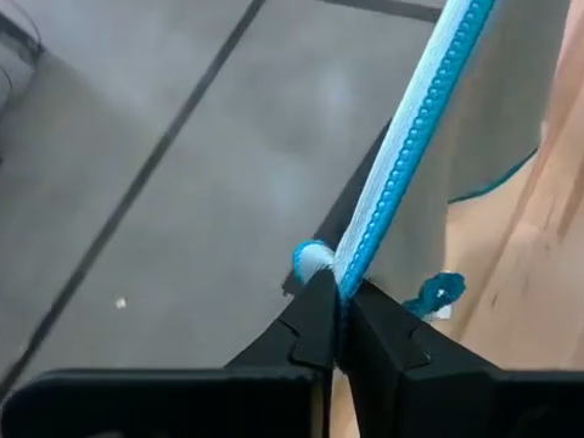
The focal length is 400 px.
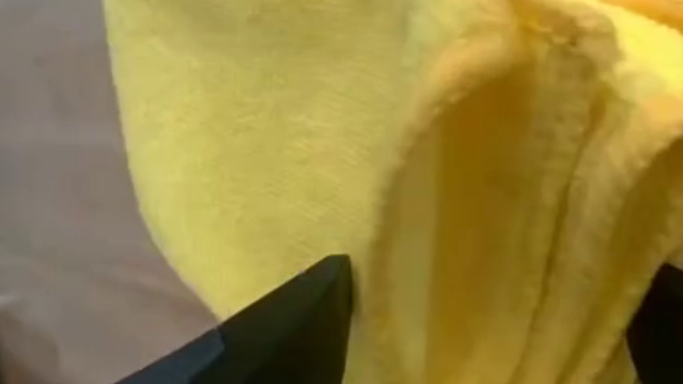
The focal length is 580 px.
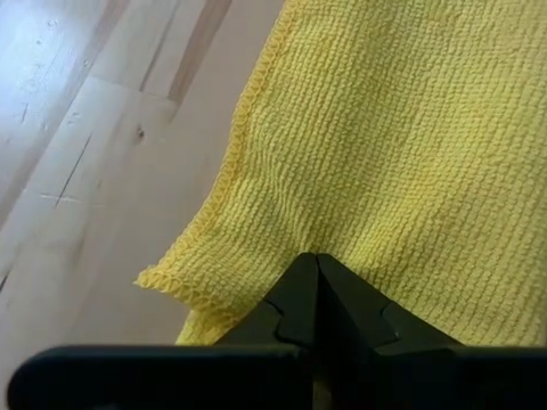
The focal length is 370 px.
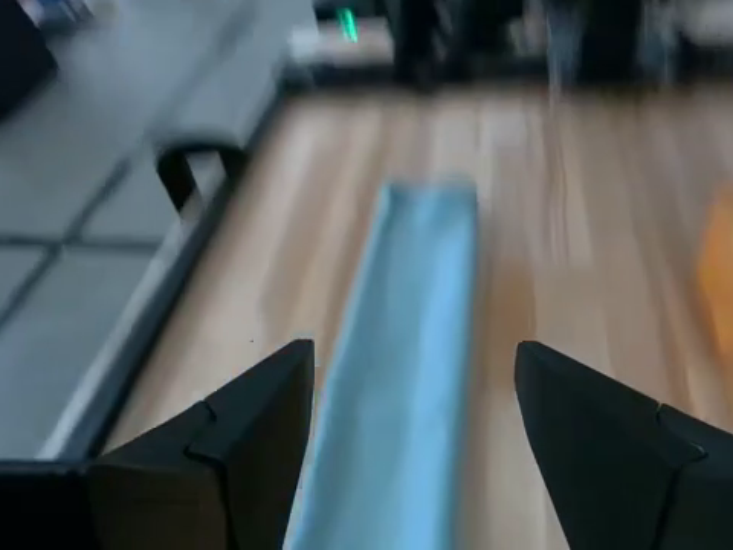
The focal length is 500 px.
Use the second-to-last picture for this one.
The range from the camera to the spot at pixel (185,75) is 13.7 cm.
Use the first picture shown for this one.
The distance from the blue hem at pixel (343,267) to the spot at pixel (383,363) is 3.3 cm.
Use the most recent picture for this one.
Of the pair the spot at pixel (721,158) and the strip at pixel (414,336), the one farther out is the spot at pixel (721,158).
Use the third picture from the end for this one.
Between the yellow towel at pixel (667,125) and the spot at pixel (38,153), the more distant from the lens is the spot at pixel (38,153).
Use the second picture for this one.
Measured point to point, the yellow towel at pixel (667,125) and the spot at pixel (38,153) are 33.3 cm apart.
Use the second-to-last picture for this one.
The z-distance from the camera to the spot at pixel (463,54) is 11.5 cm.
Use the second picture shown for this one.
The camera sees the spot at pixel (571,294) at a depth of 8.7 cm.
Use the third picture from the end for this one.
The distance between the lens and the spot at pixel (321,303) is 8.8 cm.
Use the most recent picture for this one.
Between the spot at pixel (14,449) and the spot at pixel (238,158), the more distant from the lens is the spot at pixel (14,449).
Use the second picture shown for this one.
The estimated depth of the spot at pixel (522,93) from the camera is 8.5 cm.
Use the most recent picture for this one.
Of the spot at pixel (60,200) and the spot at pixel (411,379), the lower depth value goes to the spot at pixel (411,379).
